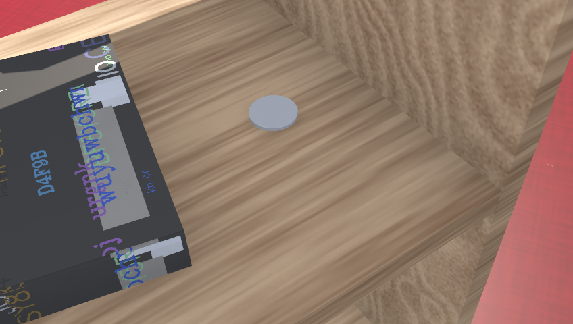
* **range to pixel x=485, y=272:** 30.4 cm.
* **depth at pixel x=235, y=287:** 22.6 cm.
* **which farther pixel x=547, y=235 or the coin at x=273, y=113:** Pixel x=547, y=235.
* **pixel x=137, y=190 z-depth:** 23.1 cm.
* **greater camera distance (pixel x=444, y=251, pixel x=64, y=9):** Pixel x=64, y=9.
